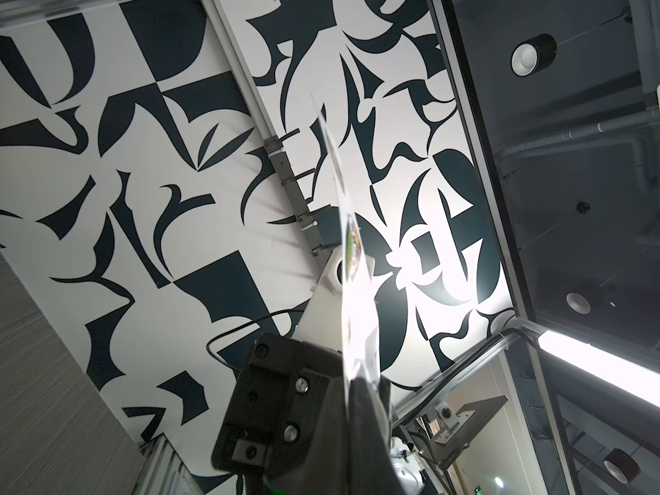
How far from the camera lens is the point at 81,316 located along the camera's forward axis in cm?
54.0

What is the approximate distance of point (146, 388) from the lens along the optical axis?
586 millimetres

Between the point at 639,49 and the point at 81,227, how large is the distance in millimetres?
2216

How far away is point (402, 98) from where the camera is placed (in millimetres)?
639

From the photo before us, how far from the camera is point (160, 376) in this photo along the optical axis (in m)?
0.590

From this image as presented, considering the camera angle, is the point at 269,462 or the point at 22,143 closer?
the point at 269,462

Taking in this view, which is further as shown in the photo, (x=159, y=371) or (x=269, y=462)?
(x=159, y=371)

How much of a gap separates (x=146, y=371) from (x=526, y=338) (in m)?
0.919

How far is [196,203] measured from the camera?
0.566 meters

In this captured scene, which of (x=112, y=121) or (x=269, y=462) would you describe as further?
(x=112, y=121)

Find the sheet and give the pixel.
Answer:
[350,240]

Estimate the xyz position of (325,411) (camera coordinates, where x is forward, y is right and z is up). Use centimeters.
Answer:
(7.6, -0.1, -4.1)

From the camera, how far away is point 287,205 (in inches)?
24.12

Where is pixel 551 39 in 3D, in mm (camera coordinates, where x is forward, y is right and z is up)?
(1284, 1100, 969)

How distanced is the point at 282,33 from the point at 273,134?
0.657ft

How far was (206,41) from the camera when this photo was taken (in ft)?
1.754

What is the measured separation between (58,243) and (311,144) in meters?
0.496

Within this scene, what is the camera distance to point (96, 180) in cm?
51.9
